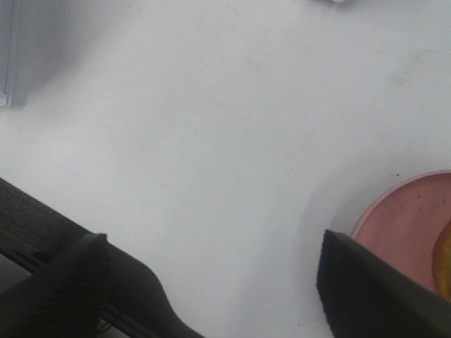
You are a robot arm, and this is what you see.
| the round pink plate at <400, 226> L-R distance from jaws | 167 mm right |
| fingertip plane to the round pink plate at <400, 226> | 181 mm |
